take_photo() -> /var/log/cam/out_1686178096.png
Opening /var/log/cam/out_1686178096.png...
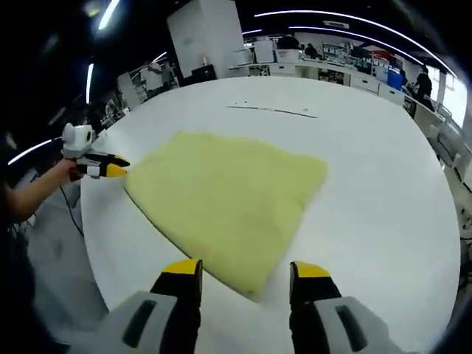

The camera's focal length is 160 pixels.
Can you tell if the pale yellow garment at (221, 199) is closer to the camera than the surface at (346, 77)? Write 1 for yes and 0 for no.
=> 1
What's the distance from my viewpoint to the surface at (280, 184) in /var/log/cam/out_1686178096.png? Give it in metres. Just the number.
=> 0.205
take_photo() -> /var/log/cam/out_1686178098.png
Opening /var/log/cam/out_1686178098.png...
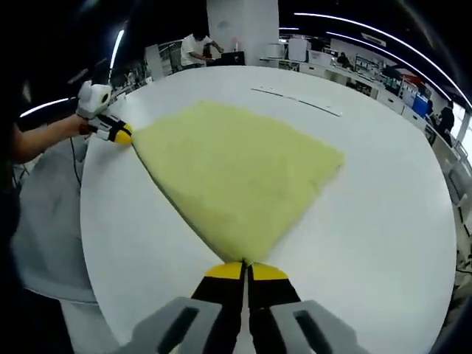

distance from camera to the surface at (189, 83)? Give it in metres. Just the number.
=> 0.611
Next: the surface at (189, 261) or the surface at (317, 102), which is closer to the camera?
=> surface at (189, 261)
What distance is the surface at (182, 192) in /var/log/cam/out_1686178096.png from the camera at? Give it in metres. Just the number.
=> 0.231
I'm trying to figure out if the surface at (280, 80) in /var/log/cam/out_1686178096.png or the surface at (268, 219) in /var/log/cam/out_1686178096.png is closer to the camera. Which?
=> surface at (268, 219) in /var/log/cam/out_1686178096.png
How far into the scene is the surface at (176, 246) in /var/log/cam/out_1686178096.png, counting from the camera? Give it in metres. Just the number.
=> 0.175
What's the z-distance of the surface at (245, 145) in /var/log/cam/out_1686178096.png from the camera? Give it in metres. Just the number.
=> 0.282
